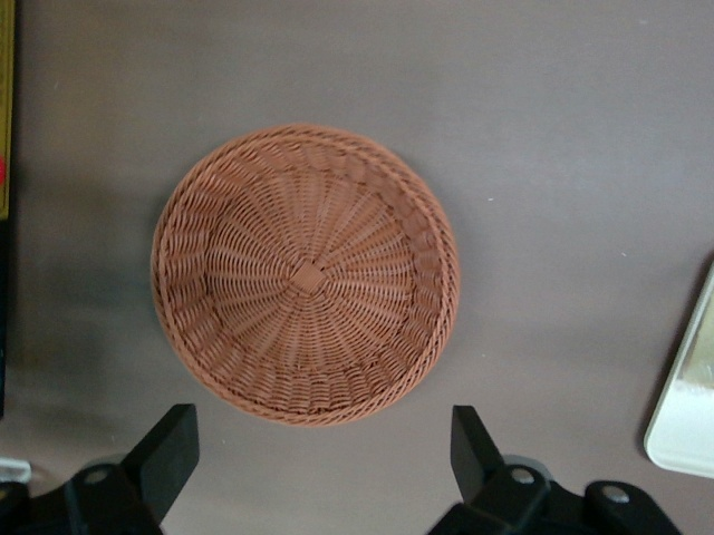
Is the tray at (686, 424) located more distant from the camera compared to point (669, 39)? True or false?

True

Calculate the distance from the tray at (686, 424) to point (202, 249). Answer in inches. Round it. Leave out the unit.

22

Distance between point (267, 466) and point (669, 39) please
Answer in inches. Round it. Leave out the unit.

24

Along the viewing direction, how far away is point (267, 466)? Answer in inches. Round it. Leave out the unit.

20

I'd like the distance from the camera to point (662, 492). Answer in inches. Round it. Leave out the unit.

20

How far is point (662, 492) located from point (344, 210)? Answer in inches. Round it. Leave out the unit.

19

Estimate the distance from the camera to point (202, 249). Answer in inches. Round it. Leave out the unit.

18

Please report the distance between the lens and point (344, 210). Answer in inches. Round it. Leave out the unit.

17

